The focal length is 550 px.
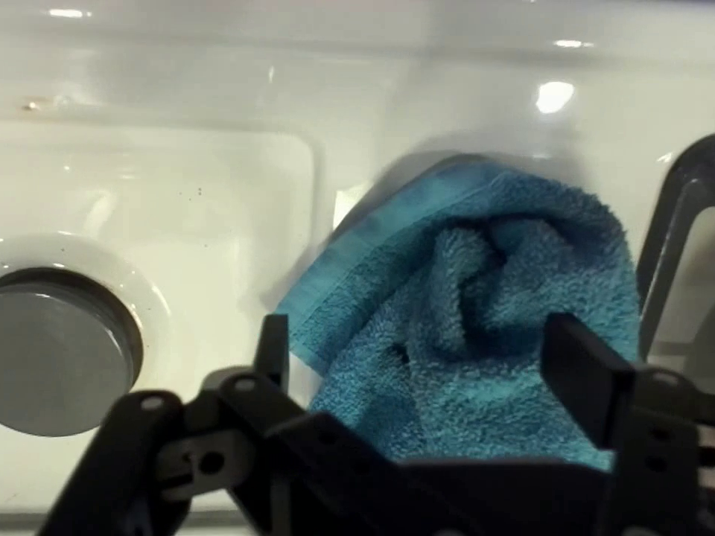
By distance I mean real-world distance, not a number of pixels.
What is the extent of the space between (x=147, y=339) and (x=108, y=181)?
8.1 centimetres

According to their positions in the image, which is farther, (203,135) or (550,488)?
(203,135)

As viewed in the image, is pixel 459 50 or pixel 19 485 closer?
pixel 459 50

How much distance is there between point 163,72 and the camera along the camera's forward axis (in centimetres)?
19.9

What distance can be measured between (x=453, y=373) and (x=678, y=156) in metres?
0.139

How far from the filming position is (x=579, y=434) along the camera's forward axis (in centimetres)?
19.8

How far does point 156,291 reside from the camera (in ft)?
0.827

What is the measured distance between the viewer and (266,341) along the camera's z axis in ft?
0.456

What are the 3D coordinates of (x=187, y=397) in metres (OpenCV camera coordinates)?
(-0.089, 0.068, 0.279)

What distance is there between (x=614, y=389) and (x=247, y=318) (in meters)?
0.174

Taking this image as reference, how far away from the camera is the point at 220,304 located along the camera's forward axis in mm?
259

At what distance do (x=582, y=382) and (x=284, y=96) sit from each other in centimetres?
14.4

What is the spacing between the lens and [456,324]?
197 millimetres

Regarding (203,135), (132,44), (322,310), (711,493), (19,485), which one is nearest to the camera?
(711,493)

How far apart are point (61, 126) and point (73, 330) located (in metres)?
0.088

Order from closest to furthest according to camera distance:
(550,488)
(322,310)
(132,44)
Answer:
1. (550,488)
2. (132,44)
3. (322,310)

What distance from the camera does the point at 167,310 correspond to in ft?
0.845

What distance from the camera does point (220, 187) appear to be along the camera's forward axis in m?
0.233

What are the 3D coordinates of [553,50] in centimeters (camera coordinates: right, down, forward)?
(7.3, -8.2, 21.3)

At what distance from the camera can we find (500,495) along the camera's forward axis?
3.54 inches

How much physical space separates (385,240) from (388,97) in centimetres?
5.6

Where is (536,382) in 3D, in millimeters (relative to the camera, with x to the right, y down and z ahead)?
(60, 39, 190)

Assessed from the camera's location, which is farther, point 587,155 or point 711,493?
point 587,155
